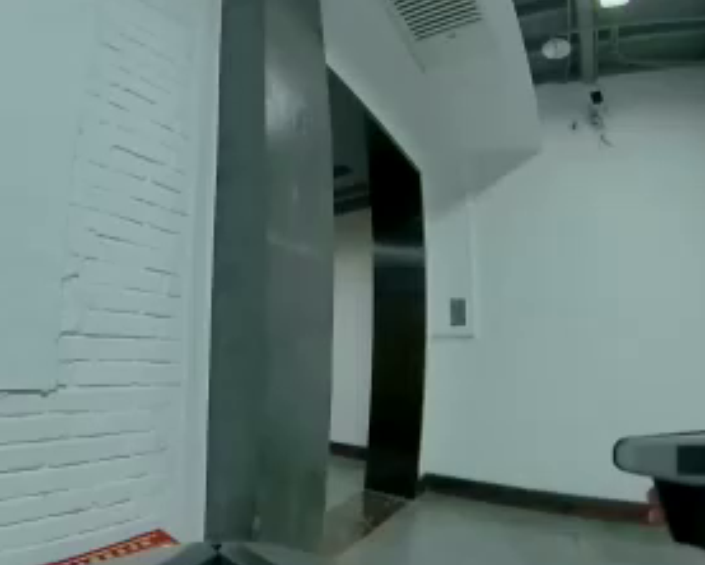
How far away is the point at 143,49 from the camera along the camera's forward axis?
1.062m

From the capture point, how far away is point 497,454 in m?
3.140

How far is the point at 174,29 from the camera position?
120.4 cm

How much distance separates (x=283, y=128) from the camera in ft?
3.815

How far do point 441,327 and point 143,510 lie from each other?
9.937 feet

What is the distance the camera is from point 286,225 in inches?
43.61

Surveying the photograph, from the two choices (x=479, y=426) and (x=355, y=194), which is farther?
(x=355, y=194)

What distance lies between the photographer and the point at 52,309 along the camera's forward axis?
2.245ft

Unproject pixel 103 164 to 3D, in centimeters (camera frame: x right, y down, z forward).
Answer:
(-63.8, -34.9, 87.7)

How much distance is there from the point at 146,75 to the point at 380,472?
3313 millimetres

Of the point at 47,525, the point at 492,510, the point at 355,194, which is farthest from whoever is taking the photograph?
the point at 355,194

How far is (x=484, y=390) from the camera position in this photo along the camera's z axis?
329.2cm

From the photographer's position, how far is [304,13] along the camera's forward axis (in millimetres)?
1427

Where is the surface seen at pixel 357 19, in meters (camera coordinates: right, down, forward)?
(0.118, -1.407, 1.992)

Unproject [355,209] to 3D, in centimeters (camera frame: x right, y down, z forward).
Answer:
(3.8, -69.9, 387.5)

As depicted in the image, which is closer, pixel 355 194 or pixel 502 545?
pixel 502 545

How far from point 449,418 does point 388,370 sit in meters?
0.669

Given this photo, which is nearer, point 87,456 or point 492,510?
point 87,456

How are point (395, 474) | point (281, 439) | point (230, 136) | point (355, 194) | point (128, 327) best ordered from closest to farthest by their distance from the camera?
point (128, 327) < point (281, 439) < point (230, 136) < point (395, 474) < point (355, 194)

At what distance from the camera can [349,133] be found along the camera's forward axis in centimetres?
292.0

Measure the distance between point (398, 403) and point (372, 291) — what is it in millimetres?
1011

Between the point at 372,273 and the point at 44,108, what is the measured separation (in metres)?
3.157

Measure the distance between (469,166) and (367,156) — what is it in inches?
38.57
